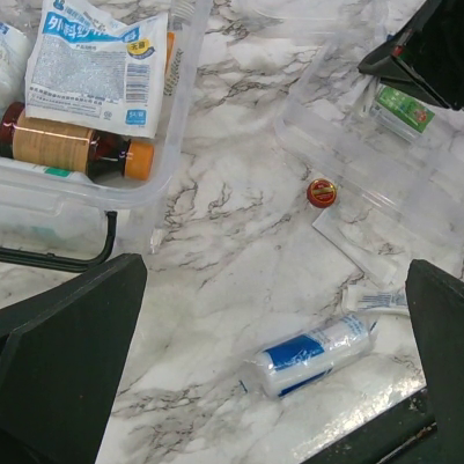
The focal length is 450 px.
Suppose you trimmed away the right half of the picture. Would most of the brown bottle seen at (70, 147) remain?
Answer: Yes
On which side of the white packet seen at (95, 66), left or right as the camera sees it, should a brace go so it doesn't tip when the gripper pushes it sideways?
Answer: Left
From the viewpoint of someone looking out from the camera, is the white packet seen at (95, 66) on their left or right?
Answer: Left
